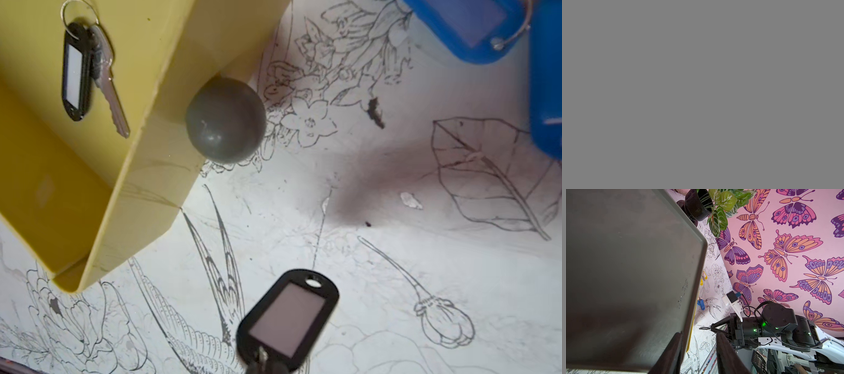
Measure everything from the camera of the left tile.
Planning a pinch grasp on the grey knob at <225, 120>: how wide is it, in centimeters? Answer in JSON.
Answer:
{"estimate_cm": 2.7}
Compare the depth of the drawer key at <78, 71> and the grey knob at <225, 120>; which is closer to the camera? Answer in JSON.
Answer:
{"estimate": "grey knob"}
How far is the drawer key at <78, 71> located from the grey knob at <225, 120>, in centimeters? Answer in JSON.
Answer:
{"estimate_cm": 11.3}
